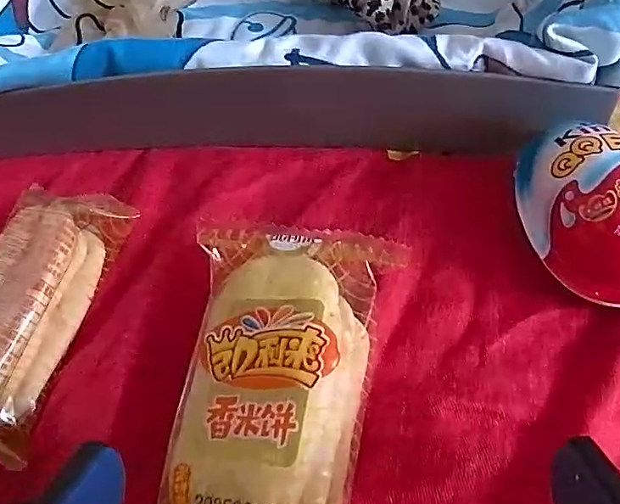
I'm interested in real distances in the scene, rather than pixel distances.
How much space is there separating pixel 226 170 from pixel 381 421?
0.108 metres

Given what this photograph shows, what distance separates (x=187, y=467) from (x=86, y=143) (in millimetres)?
152

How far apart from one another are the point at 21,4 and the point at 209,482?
278mm

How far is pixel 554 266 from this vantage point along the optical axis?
136 millimetres

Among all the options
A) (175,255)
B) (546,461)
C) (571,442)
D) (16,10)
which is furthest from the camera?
(16,10)

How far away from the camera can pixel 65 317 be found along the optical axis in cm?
15.0

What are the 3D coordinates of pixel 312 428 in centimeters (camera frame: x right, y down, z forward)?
(0.0, 3.7, 10.6)

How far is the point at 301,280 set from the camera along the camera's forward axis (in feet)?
0.420

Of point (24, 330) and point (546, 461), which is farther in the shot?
point (24, 330)

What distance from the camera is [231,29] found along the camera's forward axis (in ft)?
0.799

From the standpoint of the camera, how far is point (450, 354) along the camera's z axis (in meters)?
0.138

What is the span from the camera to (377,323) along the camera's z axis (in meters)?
0.145

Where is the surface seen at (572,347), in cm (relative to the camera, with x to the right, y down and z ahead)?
(7.5, 2.7, 13.5)

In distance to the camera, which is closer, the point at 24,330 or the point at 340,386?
the point at 340,386

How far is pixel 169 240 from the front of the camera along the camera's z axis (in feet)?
0.565

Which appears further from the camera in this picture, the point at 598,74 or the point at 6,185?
the point at 6,185

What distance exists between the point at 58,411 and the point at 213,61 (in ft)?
0.412

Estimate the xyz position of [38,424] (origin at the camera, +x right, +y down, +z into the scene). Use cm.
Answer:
(-8.3, 5.0, 13.6)

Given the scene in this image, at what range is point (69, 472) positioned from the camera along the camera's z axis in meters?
0.091

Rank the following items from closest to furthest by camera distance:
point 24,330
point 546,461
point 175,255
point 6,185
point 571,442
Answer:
point 571,442 → point 546,461 → point 24,330 → point 175,255 → point 6,185

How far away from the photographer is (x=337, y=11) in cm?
24.4

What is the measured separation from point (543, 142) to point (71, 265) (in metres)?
0.153

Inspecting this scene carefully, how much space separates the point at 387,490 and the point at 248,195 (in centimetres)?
10.8
